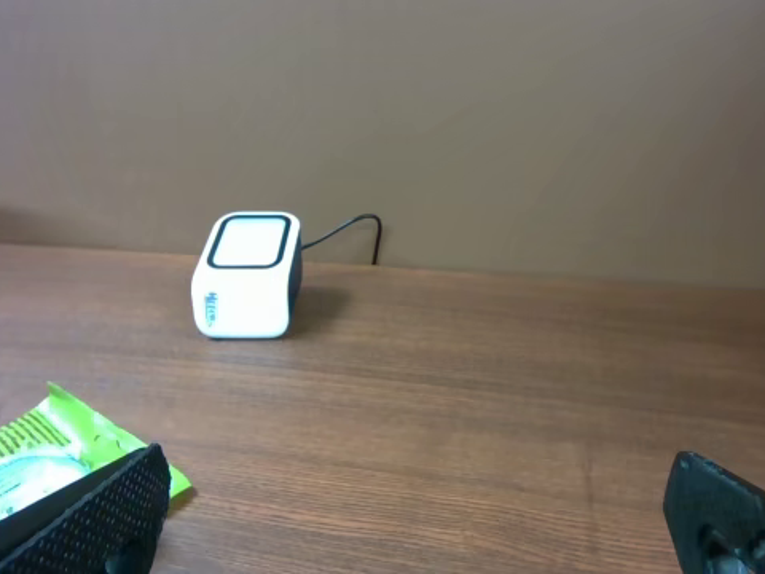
What lateral correction lines the TCP up with the green snack bag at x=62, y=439? Tell me briefly. Answer: 233 mm left, approximately.
How far ahead of the fingertips, along the gripper's axis, is the green snack bag? Answer in a sentence. Answer: The green snack bag is 189 mm ahead.
